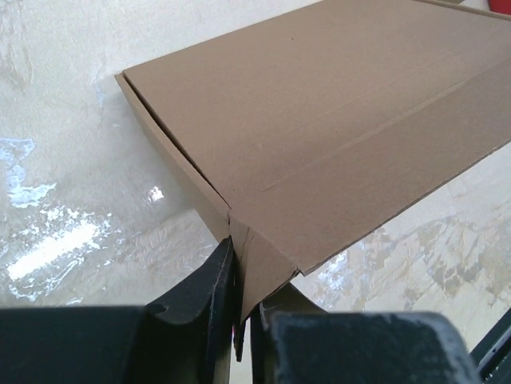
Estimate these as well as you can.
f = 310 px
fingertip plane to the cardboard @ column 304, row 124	68 millimeters
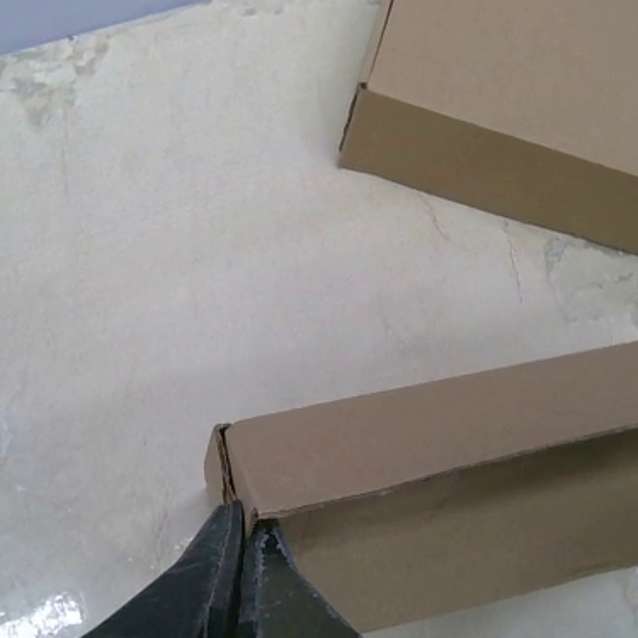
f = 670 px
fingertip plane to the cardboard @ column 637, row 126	282 millimeters
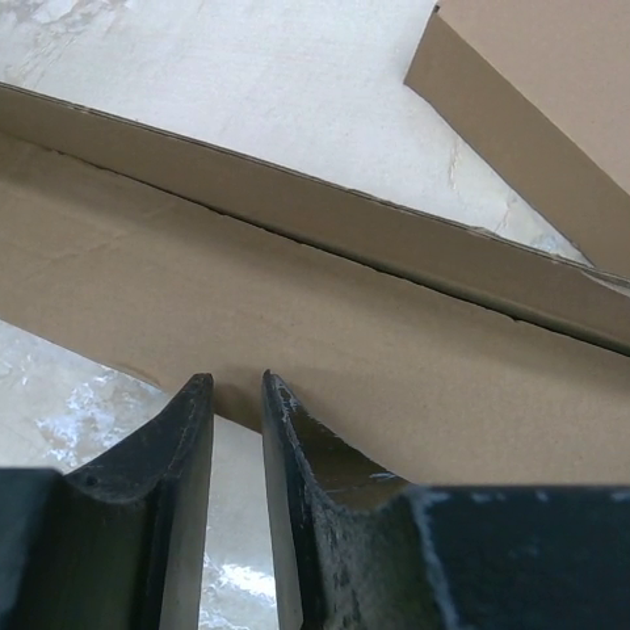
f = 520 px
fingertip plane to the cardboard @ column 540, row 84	199 millimeters
